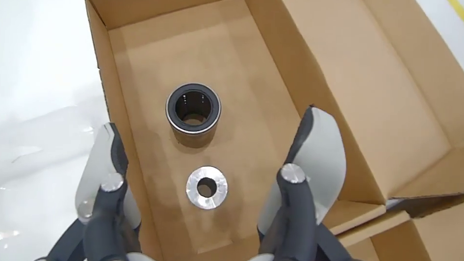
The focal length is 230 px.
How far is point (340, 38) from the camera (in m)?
0.270
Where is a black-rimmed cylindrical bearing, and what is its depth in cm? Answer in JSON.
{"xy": [193, 107], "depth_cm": 25.1}
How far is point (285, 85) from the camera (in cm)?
29.4
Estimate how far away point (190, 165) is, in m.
0.264
